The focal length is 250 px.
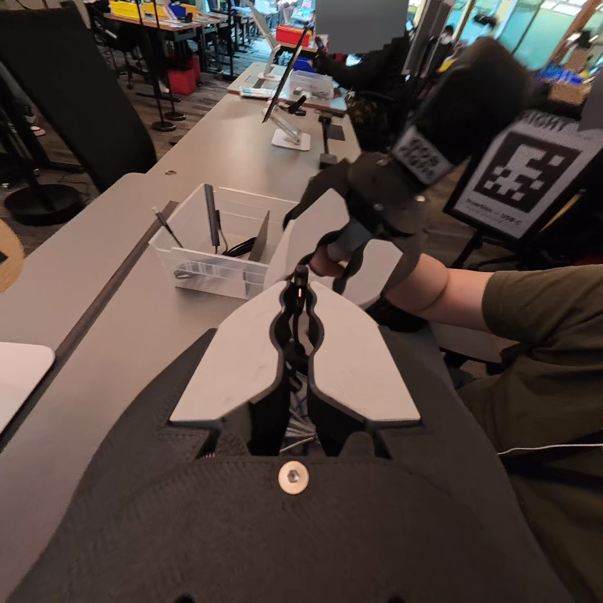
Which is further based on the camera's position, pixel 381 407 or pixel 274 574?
pixel 381 407

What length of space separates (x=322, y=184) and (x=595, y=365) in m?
0.371

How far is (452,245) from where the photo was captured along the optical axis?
204.9 cm

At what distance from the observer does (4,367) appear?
1.072 ft

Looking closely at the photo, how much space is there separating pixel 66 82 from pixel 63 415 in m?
0.898

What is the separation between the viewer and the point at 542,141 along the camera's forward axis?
582mm

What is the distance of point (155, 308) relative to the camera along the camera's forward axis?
426 millimetres

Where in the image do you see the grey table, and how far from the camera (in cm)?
(107,326), 39.0 cm

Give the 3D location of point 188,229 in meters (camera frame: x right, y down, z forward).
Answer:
(-0.218, -0.139, 0.489)

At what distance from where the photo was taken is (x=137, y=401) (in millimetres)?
68

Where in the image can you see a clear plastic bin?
[182, 258]

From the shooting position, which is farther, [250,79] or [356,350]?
[250,79]

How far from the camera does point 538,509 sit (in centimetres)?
30.9

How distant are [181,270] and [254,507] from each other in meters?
0.431

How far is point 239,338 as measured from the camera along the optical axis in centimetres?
9.0

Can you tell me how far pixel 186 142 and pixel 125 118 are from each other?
202mm

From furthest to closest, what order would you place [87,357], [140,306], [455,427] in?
[140,306]
[87,357]
[455,427]

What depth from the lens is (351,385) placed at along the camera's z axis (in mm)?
72

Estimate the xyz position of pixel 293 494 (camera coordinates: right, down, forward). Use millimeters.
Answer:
(-2, 38, 49)
